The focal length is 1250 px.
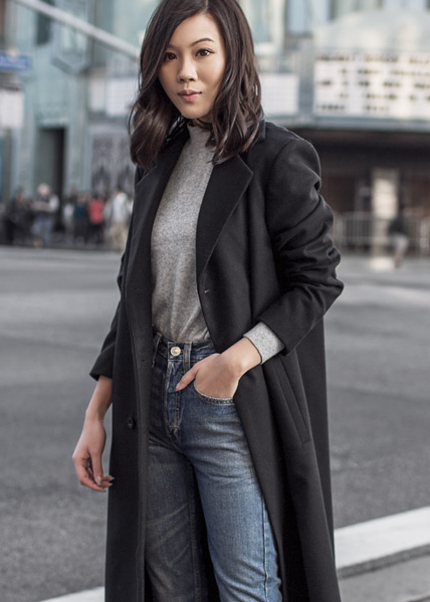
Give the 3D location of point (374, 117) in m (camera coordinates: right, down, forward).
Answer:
(4.62, -5.30, 36.69)

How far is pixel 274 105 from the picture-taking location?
36785mm

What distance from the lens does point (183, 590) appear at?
267 cm

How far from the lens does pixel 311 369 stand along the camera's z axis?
8.70ft

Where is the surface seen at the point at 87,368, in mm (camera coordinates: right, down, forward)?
(-1018, 541, 10056)

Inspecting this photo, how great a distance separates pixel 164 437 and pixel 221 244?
0.43 m

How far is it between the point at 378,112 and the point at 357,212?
482 cm

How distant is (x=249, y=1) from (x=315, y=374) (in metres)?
38.3

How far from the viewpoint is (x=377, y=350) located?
12067 mm

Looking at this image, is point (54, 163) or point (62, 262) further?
point (54, 163)

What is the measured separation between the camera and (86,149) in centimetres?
4228

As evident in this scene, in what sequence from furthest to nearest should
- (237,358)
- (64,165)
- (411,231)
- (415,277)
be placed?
(64,165) > (411,231) > (415,277) > (237,358)

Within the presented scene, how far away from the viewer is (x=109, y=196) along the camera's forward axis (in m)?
40.3

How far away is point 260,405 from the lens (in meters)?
2.49

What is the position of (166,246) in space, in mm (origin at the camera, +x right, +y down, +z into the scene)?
(-100, -111, 2602)

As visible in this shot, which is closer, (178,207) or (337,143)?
(178,207)

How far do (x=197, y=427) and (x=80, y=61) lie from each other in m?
39.0

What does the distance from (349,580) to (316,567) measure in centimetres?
234

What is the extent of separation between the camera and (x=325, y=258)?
2535mm

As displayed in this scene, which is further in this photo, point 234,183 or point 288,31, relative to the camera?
point 288,31

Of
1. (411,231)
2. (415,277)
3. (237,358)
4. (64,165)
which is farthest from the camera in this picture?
(64,165)

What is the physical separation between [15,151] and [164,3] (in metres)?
44.0

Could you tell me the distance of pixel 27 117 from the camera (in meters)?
44.7
